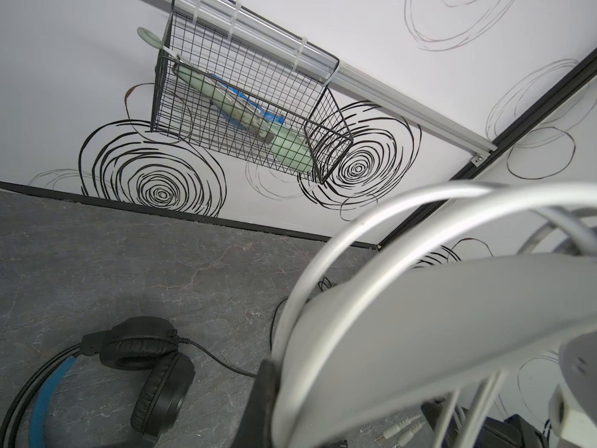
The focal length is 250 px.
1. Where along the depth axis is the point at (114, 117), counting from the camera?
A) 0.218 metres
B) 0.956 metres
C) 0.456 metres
C)
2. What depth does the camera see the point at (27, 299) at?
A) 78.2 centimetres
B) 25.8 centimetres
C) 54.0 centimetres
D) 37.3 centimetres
D)
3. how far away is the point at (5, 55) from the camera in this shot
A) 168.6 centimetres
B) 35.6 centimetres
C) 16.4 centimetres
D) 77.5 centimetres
B)
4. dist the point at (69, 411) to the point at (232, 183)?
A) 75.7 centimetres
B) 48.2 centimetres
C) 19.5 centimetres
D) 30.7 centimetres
B)
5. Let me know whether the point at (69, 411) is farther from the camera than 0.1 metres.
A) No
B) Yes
B)
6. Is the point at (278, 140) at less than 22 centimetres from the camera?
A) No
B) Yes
A)
